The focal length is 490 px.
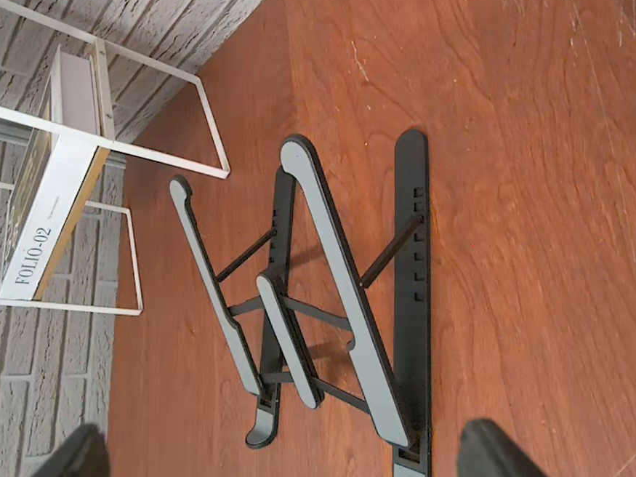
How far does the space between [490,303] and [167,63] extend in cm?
63.3

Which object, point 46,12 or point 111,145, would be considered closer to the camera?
point 111,145

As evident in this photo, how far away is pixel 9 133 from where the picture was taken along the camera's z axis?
0.87 m

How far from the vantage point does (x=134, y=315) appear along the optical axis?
31.74 inches

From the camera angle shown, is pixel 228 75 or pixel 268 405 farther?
pixel 228 75

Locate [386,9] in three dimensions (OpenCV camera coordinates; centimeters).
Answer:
(6.4, -20.4, 44.9)

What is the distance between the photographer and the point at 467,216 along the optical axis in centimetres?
36.3

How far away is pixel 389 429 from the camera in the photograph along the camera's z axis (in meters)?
0.36

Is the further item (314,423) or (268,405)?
(268,405)

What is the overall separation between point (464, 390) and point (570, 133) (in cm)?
17.2

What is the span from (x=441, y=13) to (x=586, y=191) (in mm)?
187

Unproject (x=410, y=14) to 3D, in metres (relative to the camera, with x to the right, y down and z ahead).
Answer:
(0.082, -0.189, 0.426)

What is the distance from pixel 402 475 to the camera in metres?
0.37

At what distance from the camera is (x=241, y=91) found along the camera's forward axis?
2.107ft

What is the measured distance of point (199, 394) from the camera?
617mm

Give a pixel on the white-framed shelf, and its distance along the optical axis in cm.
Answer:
(165,78), 77.4 cm

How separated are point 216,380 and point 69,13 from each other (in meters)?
0.51

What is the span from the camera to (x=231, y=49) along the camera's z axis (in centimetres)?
68.0
